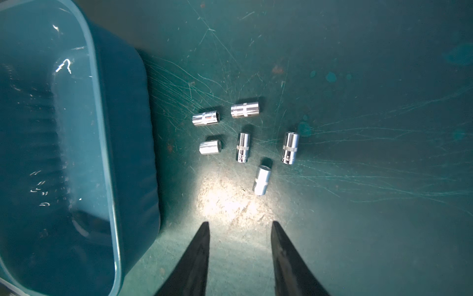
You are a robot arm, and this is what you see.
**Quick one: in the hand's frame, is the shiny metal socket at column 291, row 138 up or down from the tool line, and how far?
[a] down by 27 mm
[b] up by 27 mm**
b

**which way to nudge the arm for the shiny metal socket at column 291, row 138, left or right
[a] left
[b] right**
b

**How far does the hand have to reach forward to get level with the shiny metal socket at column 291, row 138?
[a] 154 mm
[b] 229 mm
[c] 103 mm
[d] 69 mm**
d

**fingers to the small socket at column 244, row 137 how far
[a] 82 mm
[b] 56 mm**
a

